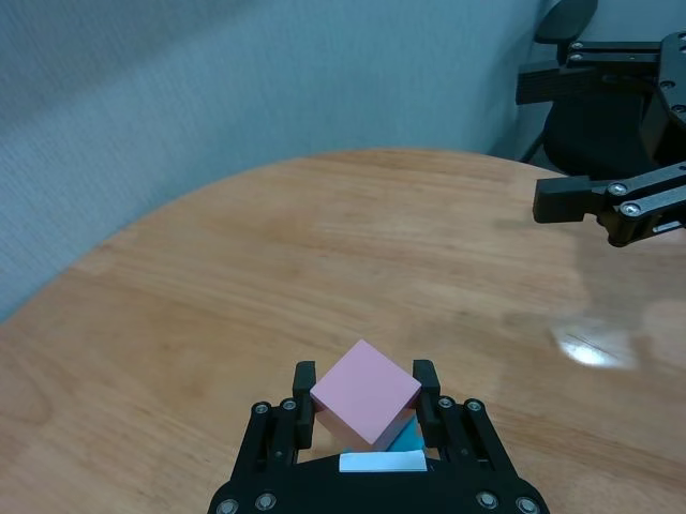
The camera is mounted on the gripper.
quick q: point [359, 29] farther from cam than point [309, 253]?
Yes
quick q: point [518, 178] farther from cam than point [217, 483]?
Yes
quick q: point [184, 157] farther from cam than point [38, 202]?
Yes
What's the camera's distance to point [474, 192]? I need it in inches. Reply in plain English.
I'd estimate 14.1 inches.
